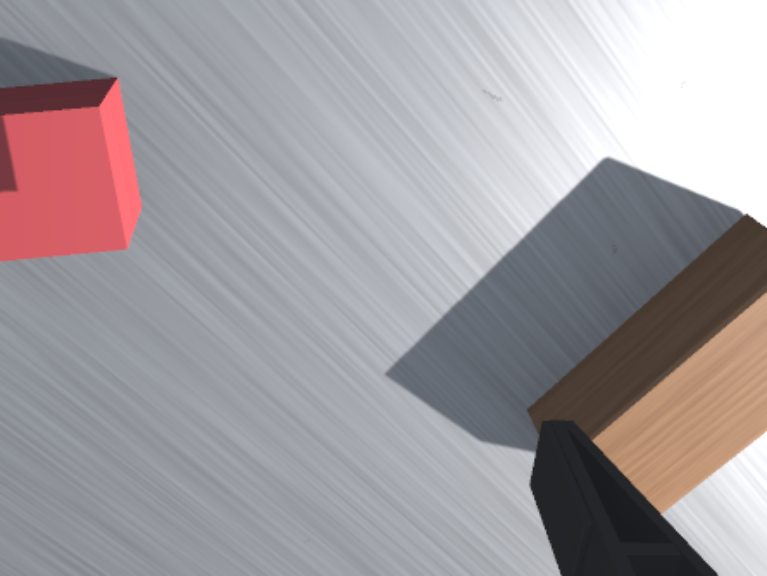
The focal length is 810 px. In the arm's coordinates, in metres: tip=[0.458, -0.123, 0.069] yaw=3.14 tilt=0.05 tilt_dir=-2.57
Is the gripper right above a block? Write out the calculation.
Block: pixel (21, 171)
Where the gripper would land: (236, 252)
Error right in the image ≈ -0.041 m
Error up in the image ≈ 0.028 m
Image right, in the arm's axes = (cos(yaw), sin(yaw)) = (cos(3.14), sin(3.14)) = (-1.000, 0.002)
Image up, in the arm's axes = (-sin(yaw), cos(yaw)) = (-0.002, -1.000)
Move = error right × image right + error up × image up = -0.041 × (-1.000, 0.002) + 0.028 × (-0.002, -1.000) = (0.041, -0.028) m
Goal = tip + move = (0.458, -0.123) + (0.041, -0.028) = (0.499, -0.151) m
Distance to move = √(0.041² + (-0.028)²) = 0.050 m
Lined up (within 0.02 m)? 0.050 ≥ 0.02, so no
